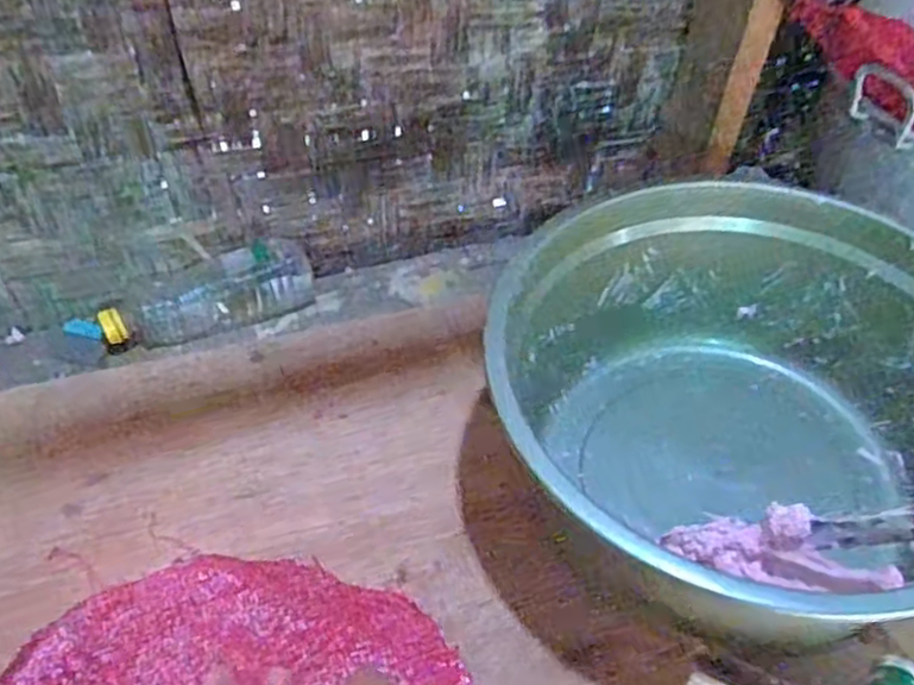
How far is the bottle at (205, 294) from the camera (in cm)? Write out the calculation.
Opposite edges: (130, 327), (310, 265)
Physical size ≈ 20.5 cm
Size in pixels = √((310 − 130)² + (327 − 265)²) = 190 px
Focal length ≈ 820 px
Distance = focal length × physical size / size in pixels = 820 × 20.5 / 190 = 88.5 cm
